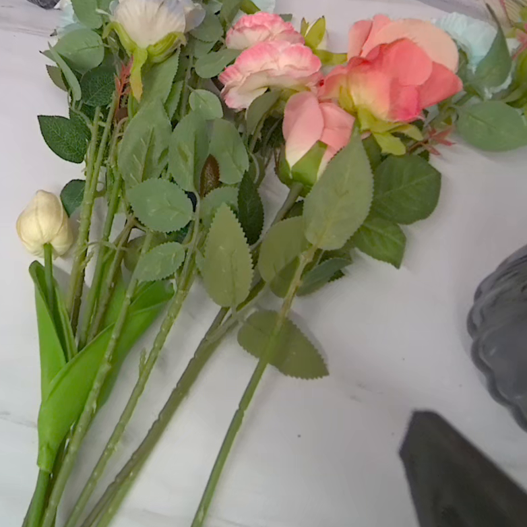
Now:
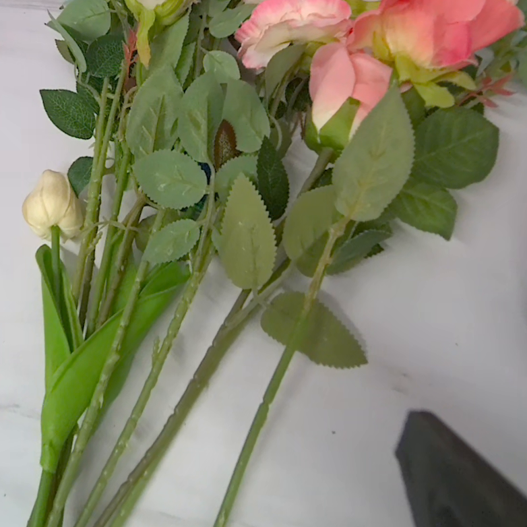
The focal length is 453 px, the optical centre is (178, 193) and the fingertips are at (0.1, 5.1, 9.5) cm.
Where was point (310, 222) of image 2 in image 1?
[282, 248]
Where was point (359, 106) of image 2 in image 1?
[326, 149]
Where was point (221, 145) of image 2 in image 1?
[206, 176]
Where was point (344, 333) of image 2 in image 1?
[310, 348]
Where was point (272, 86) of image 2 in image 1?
[251, 125]
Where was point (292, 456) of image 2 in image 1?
[263, 457]
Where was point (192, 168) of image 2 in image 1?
[179, 196]
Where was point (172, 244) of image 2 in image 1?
[160, 264]
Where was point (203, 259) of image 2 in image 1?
[187, 279]
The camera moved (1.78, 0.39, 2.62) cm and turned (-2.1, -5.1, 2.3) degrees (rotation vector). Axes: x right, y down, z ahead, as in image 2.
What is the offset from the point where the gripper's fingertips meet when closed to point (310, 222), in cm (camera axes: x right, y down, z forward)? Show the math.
Match in image 1: (282, 248)
Lens distortion: small
Corrected for the turn = (282, 248) rotated by (2.1, 5.1, -2.3) degrees = (327, 227)
Parallax in x = 327 - 310 = 17 px
Pixels from centre = 327 - 178 = 149 px
Depth = (focal length × move right - pixels from centre × move ahead) / parallax = (453 × 1.78 - 149 × 2.62) / 17 = (806.34 - 390.38) / 17 = 415.96 / 17 = 24.5 cm
Right of the camera = (x - centre x) × depth / focal length = (310 - 178) × 24.5 / 453 = 7.1 cm
Down from the camera = (y - centre y) × depth / focal length = (222 - 193) × 24.5 / 453 = 1.6 cm
From the fingertips = (right, down, depth) - fingertips = (7.1, 1.6, 24.5) - (0.1, 5.1, 9.5) = (7.0, -3.5, 15.0) cm
Between the fingers? no
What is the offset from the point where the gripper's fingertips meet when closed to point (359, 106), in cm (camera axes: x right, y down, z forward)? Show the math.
Match in image 1: (326, 149)
Lens distortion: small, but non-square pixels can throw off triangulation
Estimated depth ≈ 25.0 cm
Right of the camera ≈ 10.0 cm
Down from the camera ≈ -4.4 cm
From the fingertips = (right, down, depth) - fingertips = (10.0, -4.4, 25.0) - (0.1, 5.1, 9.5) = (9.9, -9.5, 15.5) cm
Between the fingers? no
